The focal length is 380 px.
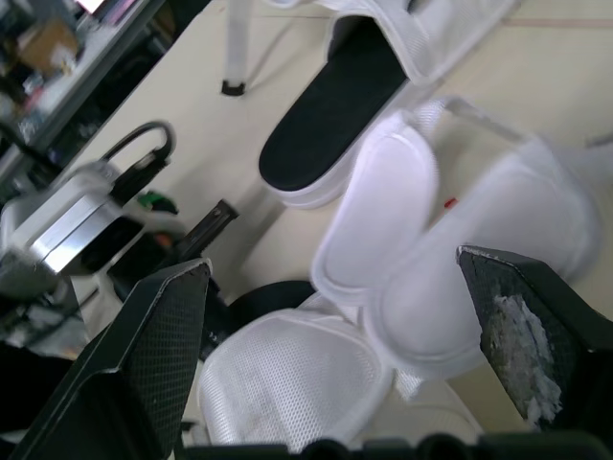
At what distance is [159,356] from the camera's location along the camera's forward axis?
6.9 centimetres

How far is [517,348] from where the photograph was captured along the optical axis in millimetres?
74

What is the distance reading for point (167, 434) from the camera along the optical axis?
0.232ft

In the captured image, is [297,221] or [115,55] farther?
[115,55]

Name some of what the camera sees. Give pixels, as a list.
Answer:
- straps (456, 105)

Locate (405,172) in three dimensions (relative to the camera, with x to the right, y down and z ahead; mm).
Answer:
(39, -24, 153)

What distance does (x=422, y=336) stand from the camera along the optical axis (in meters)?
0.105

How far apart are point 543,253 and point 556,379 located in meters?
0.042

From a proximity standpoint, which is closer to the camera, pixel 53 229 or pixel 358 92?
pixel 53 229

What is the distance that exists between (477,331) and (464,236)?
3.0 cm

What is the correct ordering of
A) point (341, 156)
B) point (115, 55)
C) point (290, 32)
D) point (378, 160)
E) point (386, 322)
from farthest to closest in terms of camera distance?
1. point (115, 55)
2. point (290, 32)
3. point (341, 156)
4. point (378, 160)
5. point (386, 322)

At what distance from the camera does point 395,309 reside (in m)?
0.114

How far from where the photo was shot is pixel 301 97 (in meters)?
0.281

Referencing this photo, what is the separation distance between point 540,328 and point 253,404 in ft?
0.341

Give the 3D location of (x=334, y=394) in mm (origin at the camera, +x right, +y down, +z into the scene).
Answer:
(9, 55, 127)

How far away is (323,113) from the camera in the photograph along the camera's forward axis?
0.847 ft

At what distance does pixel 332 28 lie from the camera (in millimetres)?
247

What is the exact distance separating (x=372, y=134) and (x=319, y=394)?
10.8cm
